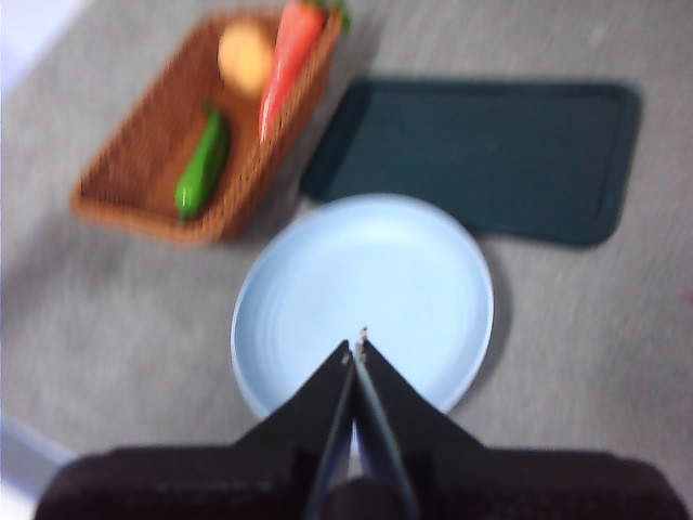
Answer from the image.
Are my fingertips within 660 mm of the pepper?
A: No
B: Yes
B

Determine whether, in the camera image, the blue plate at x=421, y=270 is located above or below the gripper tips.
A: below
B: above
B

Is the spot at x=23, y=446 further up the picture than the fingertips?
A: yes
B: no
B

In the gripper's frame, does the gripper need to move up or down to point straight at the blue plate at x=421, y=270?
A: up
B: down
B

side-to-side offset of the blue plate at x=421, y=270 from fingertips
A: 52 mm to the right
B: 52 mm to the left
A

